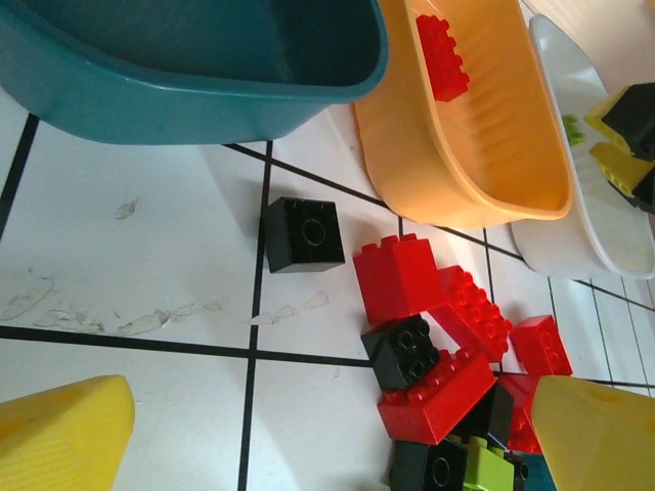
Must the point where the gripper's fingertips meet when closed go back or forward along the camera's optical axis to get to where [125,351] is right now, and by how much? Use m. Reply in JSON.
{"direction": "forward", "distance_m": 0.056}

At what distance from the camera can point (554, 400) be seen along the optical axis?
87 mm

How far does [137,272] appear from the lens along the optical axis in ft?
0.52

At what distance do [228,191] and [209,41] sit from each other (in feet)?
0.26

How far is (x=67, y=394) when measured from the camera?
0.08m

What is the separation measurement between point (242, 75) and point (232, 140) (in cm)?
4.7

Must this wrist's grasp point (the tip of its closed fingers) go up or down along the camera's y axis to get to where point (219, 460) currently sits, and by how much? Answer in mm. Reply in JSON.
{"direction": "down", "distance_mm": 50}

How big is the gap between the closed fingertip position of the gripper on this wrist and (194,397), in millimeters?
89

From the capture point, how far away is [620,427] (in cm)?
6.8

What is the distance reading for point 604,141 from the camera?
1.391 feet

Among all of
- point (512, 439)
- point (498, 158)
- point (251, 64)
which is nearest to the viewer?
point (251, 64)

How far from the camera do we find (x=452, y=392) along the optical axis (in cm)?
20.6

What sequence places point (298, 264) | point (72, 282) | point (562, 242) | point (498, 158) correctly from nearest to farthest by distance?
point (72, 282) → point (298, 264) → point (562, 242) → point (498, 158)

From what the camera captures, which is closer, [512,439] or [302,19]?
[302,19]

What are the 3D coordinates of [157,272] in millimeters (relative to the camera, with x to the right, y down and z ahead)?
(-69, 10, 164)

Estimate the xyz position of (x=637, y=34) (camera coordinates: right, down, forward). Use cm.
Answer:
(47.3, -32.5, 61.1)

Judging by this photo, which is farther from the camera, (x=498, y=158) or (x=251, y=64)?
(x=498, y=158)

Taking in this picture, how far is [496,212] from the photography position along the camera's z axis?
0.731 ft

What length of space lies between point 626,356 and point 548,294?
0.17 metres

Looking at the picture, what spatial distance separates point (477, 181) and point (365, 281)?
16.7 centimetres

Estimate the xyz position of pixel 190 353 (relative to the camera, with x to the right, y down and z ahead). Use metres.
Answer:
(-0.055, 0.043, 0.164)

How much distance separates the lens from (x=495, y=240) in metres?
0.34

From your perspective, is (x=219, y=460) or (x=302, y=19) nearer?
(x=219, y=460)

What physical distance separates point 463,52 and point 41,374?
1.249 feet

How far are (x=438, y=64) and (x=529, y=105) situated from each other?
0.08m

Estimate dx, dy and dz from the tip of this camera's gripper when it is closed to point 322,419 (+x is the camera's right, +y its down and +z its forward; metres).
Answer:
(-0.003, 0.048, 0.099)

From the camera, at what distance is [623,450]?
68mm
